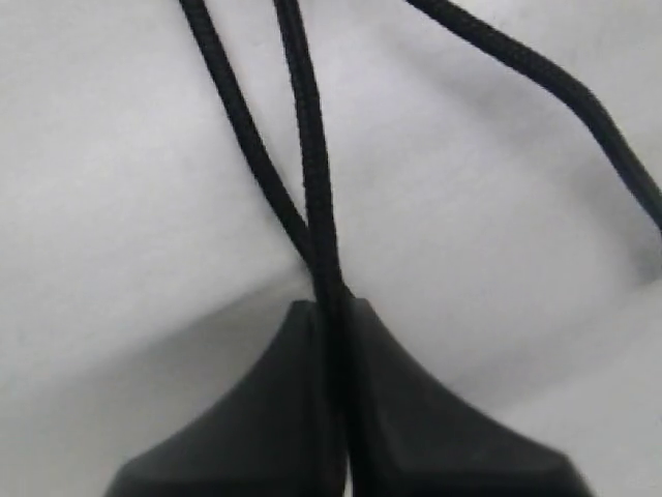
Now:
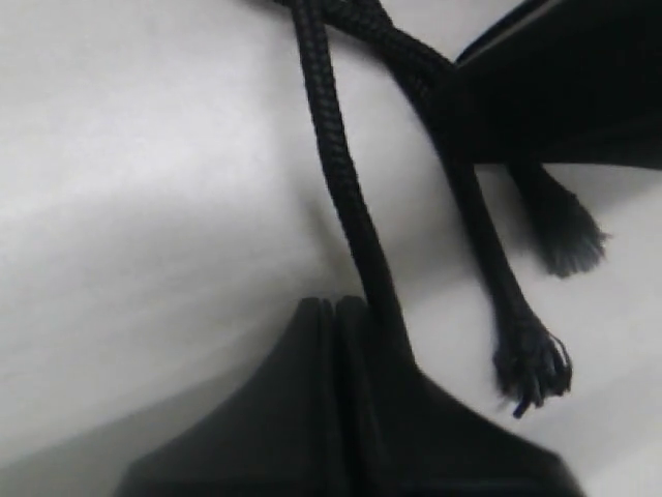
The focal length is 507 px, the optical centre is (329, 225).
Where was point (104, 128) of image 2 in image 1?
[165, 270]
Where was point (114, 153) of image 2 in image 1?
[173, 286]
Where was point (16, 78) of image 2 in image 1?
[106, 247]
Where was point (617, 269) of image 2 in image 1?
[552, 318]
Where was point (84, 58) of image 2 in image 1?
[146, 227]
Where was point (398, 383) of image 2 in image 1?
on the gripper
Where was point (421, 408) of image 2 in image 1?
on the gripper
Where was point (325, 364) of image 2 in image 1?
on the gripper
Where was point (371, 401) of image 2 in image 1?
on the gripper
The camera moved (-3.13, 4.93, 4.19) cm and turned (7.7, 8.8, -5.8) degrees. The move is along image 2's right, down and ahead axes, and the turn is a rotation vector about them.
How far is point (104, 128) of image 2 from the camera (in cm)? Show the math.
Match in image 1: (165, 270)
Lens distortion: small
With the camera's turn undone = (165, 270) rotated by (-7.7, -8.8, 5.8) degrees = (62, 323)
Parallax in y = 323 - 128 = 195 px
Pixels from centre = 323 - 225 = 98 px
Depth = (focal length × move down - pixels from centre × move ahead) / parallax = (507 × 4.93 - 98 × 4.19) / 195 = (2499.51 - 410.62) / 195 = 2088.89 / 195 = 10.7 cm
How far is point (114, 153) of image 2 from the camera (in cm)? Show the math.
Match in image 1: (173, 286)
Lens distortion: small
With the camera's turn undone = (173, 286) rotated by (-7.7, -8.8, 5.8) degrees = (68, 341)
Parallax in y = 341 - 153 = 188 px
Pixels from centre = 341 - 225 = 116 px
Depth = (focal length × move down - pixels from centre × move ahead) / parallax = (507 × 4.93 - 116 × 4.19) / 188 = (2499.51 - 486.04) / 188 = 2013.47 / 188 = 10.7 cm
